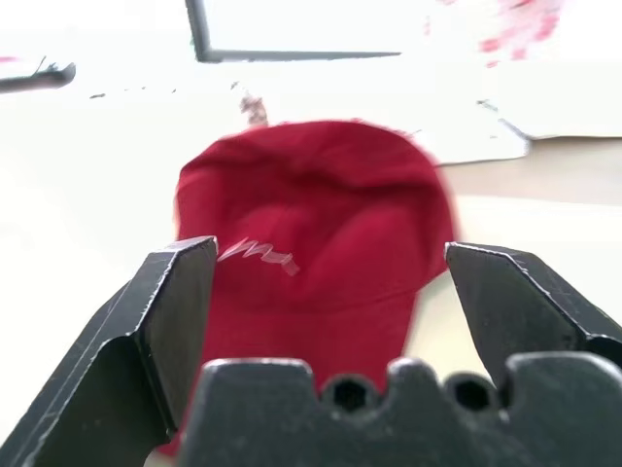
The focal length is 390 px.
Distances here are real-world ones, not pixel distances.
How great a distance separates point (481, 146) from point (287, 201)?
0.675ft

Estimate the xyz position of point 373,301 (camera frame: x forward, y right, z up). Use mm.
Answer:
(178, 31, -32)

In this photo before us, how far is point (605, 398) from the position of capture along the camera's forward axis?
48 mm

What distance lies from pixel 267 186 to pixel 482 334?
158 millimetres

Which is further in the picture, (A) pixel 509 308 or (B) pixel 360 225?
(B) pixel 360 225

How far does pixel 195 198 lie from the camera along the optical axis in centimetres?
21.9

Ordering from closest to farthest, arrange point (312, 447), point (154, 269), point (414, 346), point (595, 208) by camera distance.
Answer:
point (312, 447)
point (154, 269)
point (414, 346)
point (595, 208)

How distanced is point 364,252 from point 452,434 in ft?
0.476

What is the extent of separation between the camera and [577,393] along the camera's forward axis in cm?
4.9

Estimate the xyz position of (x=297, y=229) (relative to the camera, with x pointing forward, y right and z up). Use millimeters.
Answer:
(207, -5, 2)

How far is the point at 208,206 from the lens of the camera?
21.9cm

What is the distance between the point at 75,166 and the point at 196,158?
20.4 centimetres

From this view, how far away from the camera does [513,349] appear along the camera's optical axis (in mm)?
73

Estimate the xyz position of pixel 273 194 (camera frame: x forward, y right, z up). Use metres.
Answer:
(0.220, -0.019, 0.022)

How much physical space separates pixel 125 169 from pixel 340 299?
26.0cm

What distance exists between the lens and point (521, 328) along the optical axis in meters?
0.071

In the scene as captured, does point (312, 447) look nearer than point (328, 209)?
Yes

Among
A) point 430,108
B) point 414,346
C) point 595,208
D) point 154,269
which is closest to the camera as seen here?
point 154,269

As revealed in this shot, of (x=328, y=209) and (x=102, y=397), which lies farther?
(x=328, y=209)

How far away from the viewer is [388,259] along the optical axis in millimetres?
186

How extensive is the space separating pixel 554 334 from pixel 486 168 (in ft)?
0.938

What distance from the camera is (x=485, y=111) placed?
354mm

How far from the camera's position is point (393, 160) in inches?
8.68
